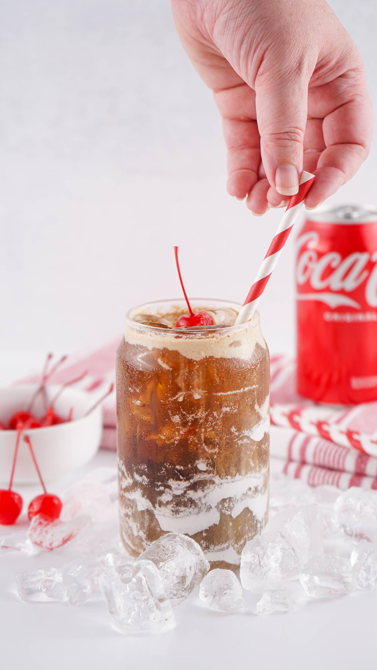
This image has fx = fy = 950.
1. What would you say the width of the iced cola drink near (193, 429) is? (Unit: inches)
2.9 inches
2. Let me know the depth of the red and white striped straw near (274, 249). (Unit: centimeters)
47.5 centimeters
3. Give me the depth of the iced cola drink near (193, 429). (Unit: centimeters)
45.6 centimeters
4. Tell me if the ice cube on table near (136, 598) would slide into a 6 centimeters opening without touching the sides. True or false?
True
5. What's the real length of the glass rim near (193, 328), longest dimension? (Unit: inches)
2.5 inches
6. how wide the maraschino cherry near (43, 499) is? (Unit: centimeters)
1.5 centimeters
